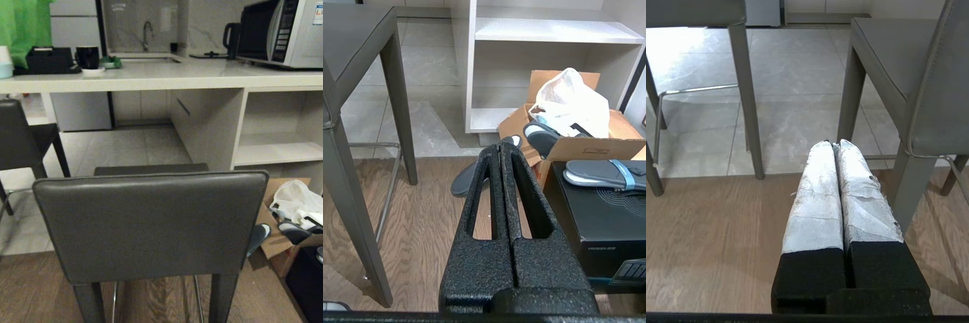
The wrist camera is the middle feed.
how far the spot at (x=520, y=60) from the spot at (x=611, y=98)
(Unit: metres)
Somewhere around 0.418 metres.

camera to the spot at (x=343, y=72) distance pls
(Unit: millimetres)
Looks like 382 millimetres.

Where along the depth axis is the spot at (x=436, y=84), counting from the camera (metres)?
Looks like 1.542 metres.

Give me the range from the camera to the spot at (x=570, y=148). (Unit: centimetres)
I'd estimate 72.5 centimetres.

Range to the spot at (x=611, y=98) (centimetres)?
110.8 centimetres.

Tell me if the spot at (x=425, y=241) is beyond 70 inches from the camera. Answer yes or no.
no

